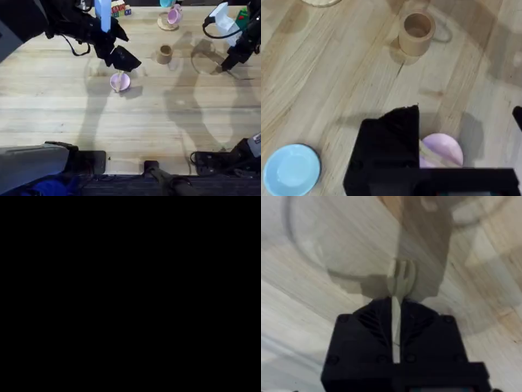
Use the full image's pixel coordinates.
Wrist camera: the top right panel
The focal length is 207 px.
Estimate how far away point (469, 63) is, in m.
0.390
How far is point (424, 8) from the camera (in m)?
0.405
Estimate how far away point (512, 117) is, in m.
0.376
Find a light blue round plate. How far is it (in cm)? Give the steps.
Location: (292, 170)
Opposite edges: (263, 169), (320, 169)
Span in pixels = 320 - 263 = 57 px
Physical span ≈ 8.1 cm
Distance from the camera = focal length * physical span / span in pixels = 207 * 8.1 / 57 = 29.4 cm
